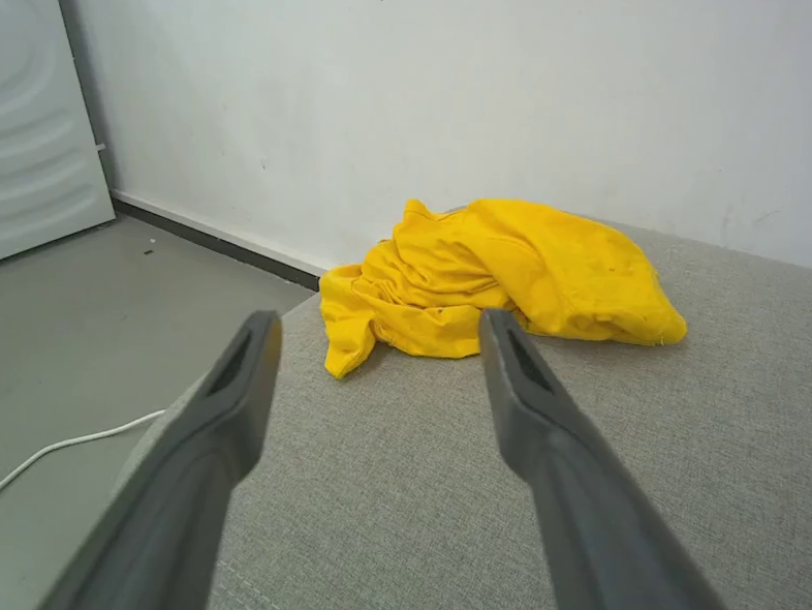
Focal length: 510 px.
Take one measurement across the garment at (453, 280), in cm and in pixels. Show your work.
Real span ~ 24.5 cm
Edges: (321, 294), (648, 260)
Span in pixels = sqrt((648 - 321)**2 + (294 - 260)**2) = 329 px
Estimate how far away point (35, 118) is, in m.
1.248
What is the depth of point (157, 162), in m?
1.358
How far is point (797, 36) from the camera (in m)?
0.509
